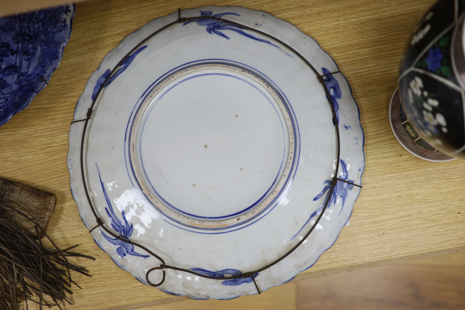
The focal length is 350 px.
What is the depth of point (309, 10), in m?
0.41
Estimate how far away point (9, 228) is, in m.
0.39
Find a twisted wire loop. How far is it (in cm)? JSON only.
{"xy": [148, 250], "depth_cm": 36.2}
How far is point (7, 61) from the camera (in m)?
0.40
